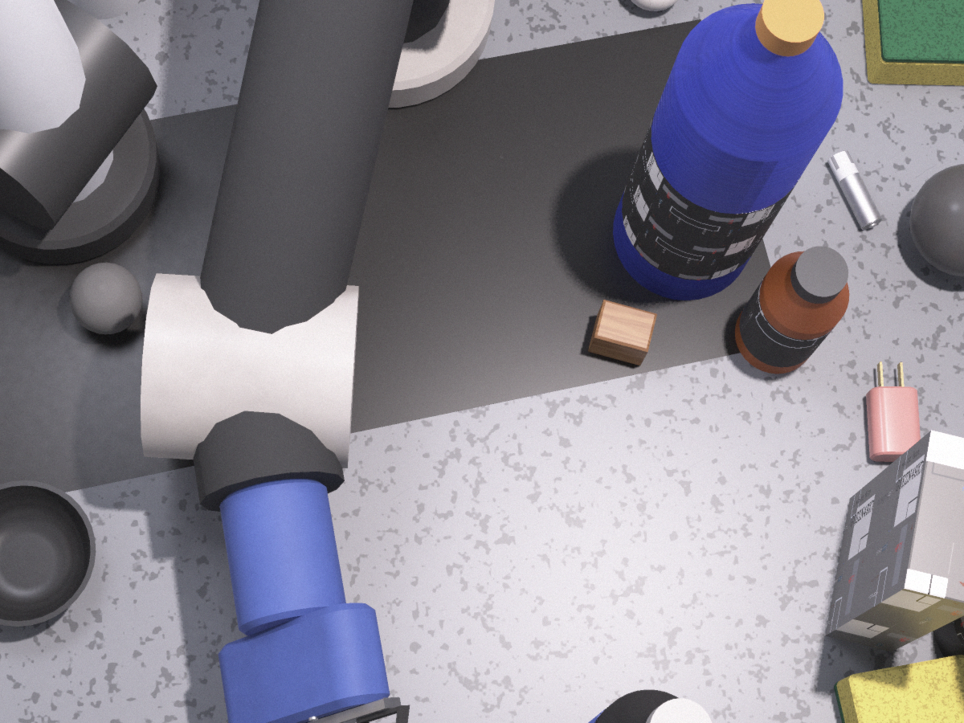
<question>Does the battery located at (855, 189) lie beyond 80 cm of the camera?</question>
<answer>Yes</answer>
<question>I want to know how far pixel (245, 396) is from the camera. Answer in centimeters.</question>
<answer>105.6</answer>
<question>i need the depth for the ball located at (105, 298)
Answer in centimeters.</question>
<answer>116.0</answer>
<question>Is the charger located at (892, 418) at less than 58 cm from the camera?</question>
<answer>No</answer>
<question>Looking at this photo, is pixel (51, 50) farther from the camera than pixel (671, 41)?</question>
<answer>No</answer>
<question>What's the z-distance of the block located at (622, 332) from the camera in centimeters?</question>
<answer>118.7</answer>
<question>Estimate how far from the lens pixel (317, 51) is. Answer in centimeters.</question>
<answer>102.2</answer>
